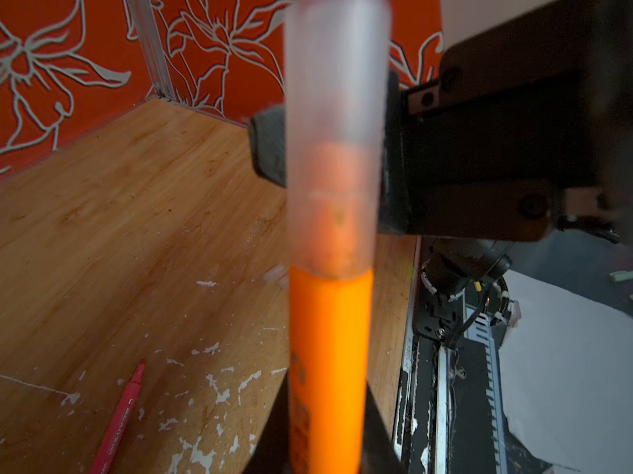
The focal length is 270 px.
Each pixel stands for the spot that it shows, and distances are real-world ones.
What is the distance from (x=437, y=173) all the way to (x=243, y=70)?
67.4 centimetres

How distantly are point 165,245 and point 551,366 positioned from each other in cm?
59.7

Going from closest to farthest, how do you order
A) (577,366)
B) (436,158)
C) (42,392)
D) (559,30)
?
(559,30), (436,158), (42,392), (577,366)

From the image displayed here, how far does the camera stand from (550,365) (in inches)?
15.01

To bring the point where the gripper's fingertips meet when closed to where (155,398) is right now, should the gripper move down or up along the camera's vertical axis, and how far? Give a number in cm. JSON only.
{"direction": "down", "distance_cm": 12.2}

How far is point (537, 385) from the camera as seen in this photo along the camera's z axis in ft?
1.189

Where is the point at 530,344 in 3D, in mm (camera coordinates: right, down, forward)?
(317, 149, 396)

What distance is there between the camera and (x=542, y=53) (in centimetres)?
7.8

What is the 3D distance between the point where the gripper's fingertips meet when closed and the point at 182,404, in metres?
0.042

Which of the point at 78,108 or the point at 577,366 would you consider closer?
the point at 577,366

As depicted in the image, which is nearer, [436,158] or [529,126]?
[529,126]

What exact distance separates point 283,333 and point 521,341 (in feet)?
1.153

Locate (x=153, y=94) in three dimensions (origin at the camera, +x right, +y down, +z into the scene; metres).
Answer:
(-0.449, -0.367, 0.723)

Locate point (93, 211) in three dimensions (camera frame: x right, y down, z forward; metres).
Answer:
(-0.374, -0.041, 0.448)

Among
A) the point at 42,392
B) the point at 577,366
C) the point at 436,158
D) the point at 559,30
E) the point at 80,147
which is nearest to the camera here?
the point at 559,30

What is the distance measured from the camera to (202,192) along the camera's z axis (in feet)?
1.653

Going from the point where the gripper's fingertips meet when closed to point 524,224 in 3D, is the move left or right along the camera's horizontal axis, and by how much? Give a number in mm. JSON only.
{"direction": "right", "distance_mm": 69}

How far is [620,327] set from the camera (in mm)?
434

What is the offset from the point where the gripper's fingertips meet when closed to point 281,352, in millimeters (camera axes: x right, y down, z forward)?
(-45, 92, 255)

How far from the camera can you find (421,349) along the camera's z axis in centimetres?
37.7

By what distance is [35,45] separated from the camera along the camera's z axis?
0.469m

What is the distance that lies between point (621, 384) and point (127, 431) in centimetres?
63.1

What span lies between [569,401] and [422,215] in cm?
43.0

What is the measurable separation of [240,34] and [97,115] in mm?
370

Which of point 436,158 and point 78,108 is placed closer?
point 436,158

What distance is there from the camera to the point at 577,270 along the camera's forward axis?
0.500 meters

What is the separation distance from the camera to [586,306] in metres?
0.450
